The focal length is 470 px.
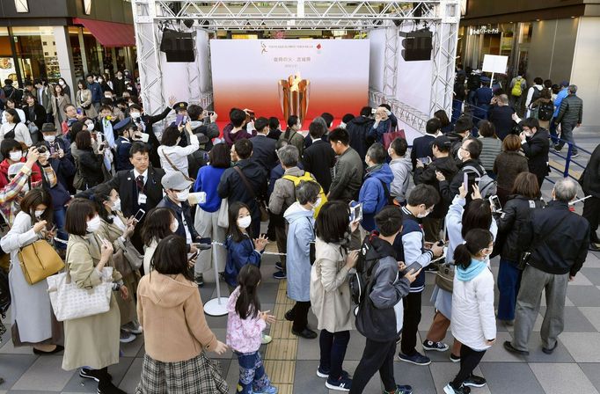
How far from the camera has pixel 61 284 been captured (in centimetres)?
329

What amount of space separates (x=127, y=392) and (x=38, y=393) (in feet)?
2.32

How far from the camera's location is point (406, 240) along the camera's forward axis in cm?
331

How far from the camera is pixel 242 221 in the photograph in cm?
384

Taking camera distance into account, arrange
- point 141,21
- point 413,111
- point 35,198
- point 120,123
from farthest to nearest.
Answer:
point 413,111 → point 141,21 → point 120,123 → point 35,198

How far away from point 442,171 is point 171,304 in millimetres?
3199

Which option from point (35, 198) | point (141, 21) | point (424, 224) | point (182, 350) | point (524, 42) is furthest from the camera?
point (524, 42)

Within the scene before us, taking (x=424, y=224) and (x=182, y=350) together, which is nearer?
(x=182, y=350)

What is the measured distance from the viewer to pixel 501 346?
424 cm

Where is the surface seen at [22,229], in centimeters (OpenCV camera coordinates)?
(-218, 25, 366)

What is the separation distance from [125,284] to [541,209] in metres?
3.62

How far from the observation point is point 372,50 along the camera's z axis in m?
14.9

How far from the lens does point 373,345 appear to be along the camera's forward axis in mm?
3150

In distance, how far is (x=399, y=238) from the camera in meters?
3.33

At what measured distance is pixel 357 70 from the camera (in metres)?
13.6

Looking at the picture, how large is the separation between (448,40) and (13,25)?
15471 mm

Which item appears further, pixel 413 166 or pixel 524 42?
pixel 524 42

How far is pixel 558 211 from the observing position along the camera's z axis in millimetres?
3793

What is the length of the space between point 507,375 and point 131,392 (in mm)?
3064

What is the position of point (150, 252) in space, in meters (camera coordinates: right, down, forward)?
(-1.08, 0.41, 3.37)

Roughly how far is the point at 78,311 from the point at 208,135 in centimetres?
408

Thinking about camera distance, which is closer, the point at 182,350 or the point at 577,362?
the point at 182,350

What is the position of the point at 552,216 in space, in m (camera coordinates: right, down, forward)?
(2.05, 0.16, 3.79)
